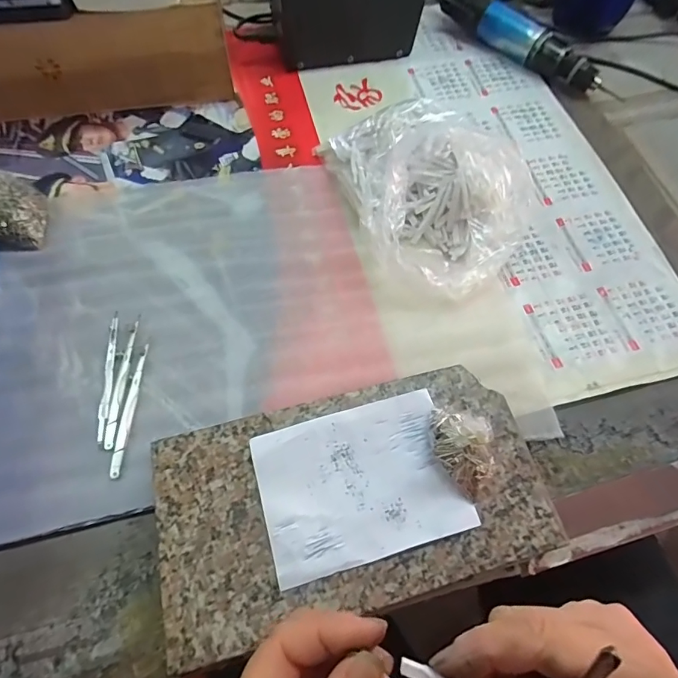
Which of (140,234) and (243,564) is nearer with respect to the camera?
(243,564)

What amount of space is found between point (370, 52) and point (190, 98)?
21.4cm

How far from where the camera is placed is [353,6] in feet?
1.586

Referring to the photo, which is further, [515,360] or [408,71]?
[408,71]

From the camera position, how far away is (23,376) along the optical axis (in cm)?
35.0

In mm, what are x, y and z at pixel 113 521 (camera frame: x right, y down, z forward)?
(-153, 124, 304)

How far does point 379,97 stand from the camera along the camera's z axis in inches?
19.91

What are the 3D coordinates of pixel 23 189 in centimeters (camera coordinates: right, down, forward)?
(-28.7, -13.6, 40.8)

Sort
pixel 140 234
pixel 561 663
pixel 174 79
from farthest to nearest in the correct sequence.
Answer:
pixel 174 79 > pixel 140 234 > pixel 561 663

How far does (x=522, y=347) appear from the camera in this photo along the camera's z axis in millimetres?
369

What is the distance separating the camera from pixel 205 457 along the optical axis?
296 millimetres

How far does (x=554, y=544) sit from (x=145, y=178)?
1.523 ft

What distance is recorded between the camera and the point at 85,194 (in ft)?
1.418

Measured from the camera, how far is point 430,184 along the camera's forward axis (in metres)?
0.412

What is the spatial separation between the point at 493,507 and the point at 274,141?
40.4 cm

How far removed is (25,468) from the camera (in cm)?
31.7

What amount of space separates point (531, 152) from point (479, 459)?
0.361 meters

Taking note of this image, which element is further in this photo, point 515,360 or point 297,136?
point 297,136

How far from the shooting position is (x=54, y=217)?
41.7 cm

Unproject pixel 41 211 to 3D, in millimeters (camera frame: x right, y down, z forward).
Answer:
(-273, -117, 411)

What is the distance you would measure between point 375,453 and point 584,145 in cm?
40.4

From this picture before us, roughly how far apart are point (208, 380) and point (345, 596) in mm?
183

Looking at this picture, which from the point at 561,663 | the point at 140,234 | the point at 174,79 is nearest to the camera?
the point at 561,663
